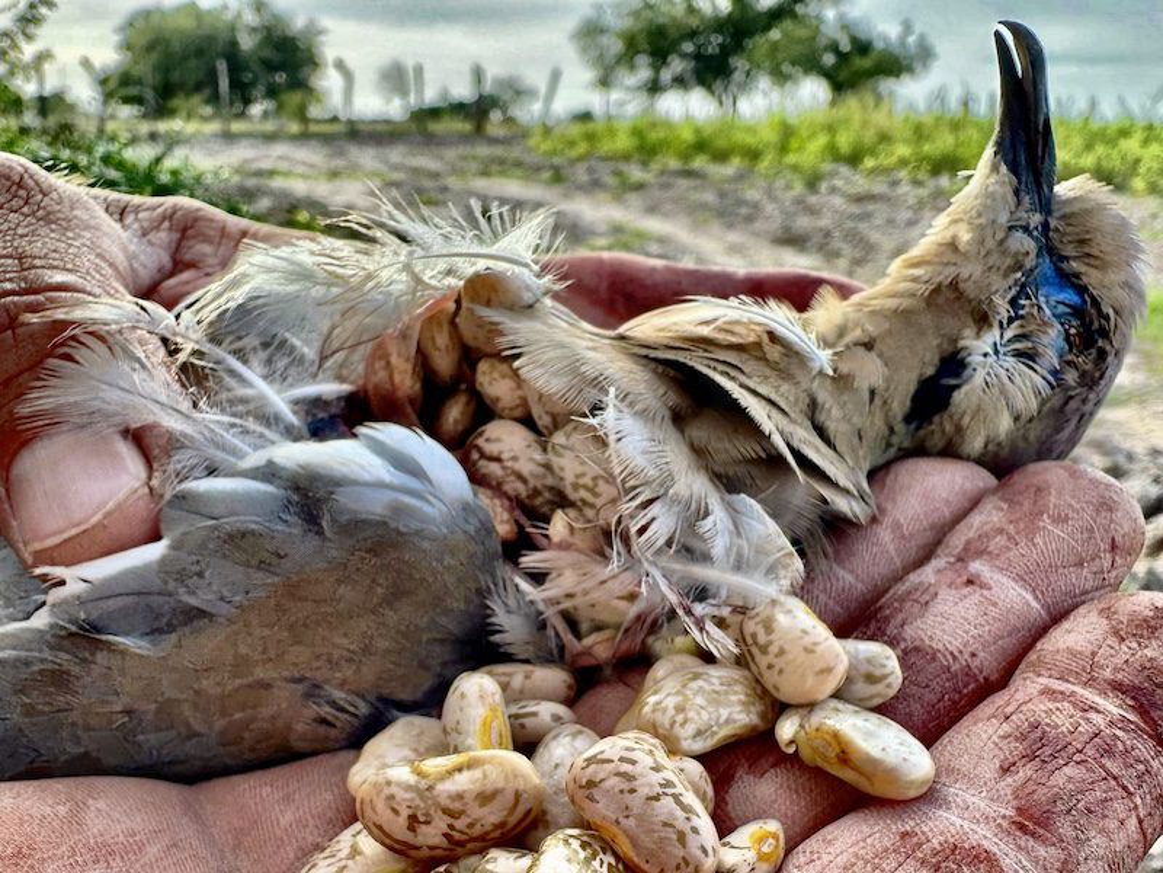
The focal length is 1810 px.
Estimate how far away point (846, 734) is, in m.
0.13
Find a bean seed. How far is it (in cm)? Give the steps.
Position in the image: (449, 803)
Endpoints: (359, 816), (541, 790)
Size in pixels = √((541 − 359)² + (816 − 790)²) = 184 px
Real size ≈ 1.3 cm
Distance from the camera = focal length × real size ÷ size in pixels = 1810 × 1.3 ÷ 184 = 12.8 cm
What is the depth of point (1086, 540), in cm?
15.3
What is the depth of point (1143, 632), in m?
0.14
